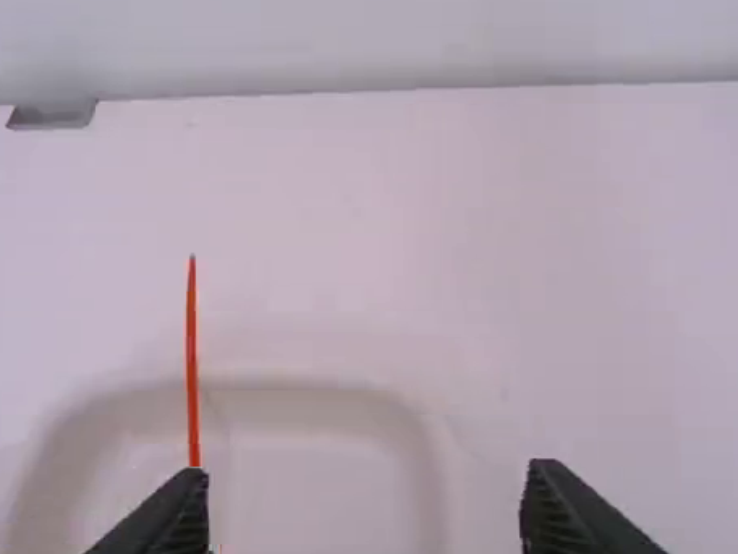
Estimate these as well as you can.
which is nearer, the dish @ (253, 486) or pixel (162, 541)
Pixel (162, 541) sits closer.
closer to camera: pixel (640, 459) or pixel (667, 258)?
Going with pixel (640, 459).
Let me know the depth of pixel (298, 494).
Roughly 304 mm.
